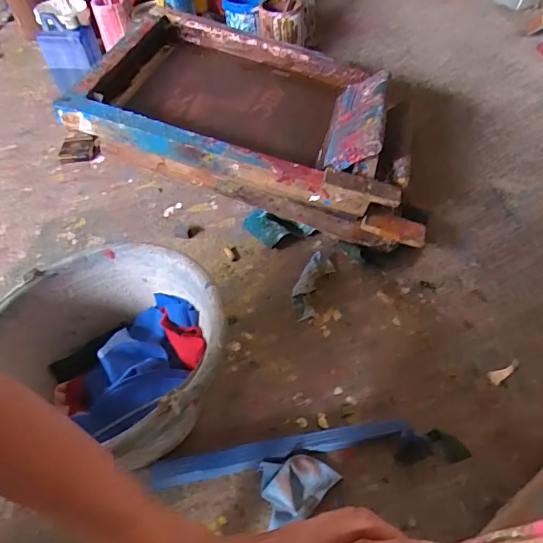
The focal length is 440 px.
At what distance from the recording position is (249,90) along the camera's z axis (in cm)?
76.8

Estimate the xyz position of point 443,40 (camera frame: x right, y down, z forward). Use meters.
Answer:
(0.470, -0.634, 1.191)

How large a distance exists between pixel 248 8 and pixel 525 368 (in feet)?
3.228

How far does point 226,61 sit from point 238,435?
0.653 m

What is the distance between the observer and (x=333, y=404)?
1.773ft

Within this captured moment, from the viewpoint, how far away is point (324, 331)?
1.981 ft

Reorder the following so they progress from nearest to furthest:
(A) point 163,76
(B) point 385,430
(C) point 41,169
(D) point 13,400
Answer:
1. (D) point 13,400
2. (B) point 385,430
3. (A) point 163,76
4. (C) point 41,169

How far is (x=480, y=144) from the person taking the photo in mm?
837

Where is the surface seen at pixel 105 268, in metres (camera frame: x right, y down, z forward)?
(-0.199, -0.005, 0.524)

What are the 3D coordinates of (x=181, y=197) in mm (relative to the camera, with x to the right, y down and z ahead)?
(-167, -137, 806)

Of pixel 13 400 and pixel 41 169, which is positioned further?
pixel 41 169

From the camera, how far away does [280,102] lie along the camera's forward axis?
30.42 inches

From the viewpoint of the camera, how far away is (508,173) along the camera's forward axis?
79.4 cm

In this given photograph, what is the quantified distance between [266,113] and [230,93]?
0.077 metres

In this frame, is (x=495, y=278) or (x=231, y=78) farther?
(x=231, y=78)

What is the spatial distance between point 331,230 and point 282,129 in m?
0.194

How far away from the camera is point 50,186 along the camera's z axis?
2.763 ft

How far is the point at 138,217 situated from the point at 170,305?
30.2 cm

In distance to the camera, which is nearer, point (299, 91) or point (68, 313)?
point (68, 313)

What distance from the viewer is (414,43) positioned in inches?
47.04

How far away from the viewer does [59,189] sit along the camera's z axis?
837 mm

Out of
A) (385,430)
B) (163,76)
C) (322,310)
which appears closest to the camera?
(385,430)

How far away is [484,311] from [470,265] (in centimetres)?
8.3
